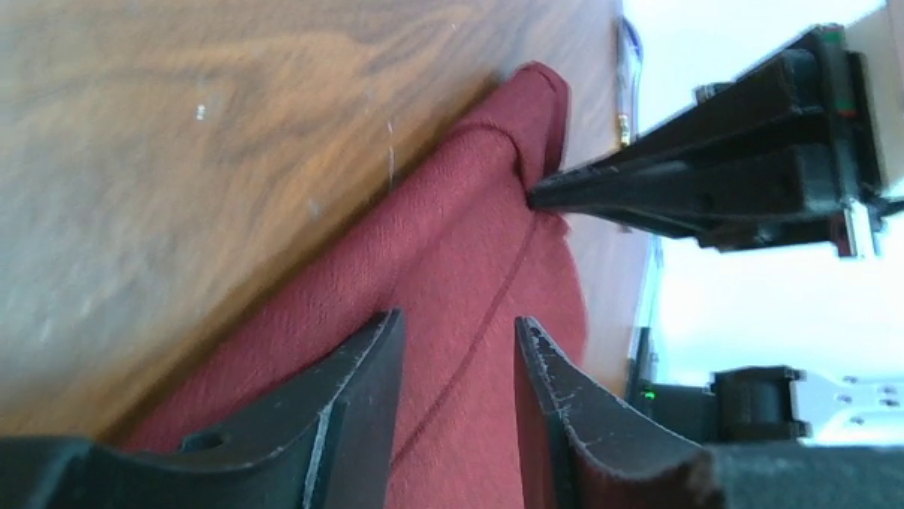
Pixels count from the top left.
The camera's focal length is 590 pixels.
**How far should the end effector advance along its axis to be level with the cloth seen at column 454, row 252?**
4.5 centimetres

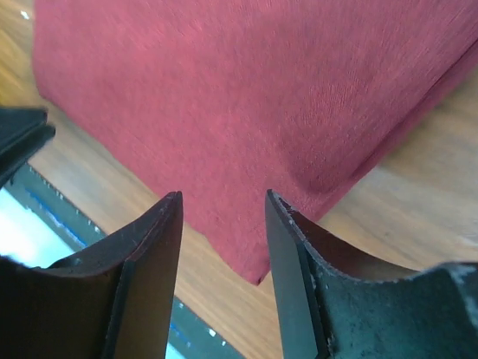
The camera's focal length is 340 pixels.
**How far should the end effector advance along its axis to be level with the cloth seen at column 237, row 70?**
6.8 centimetres

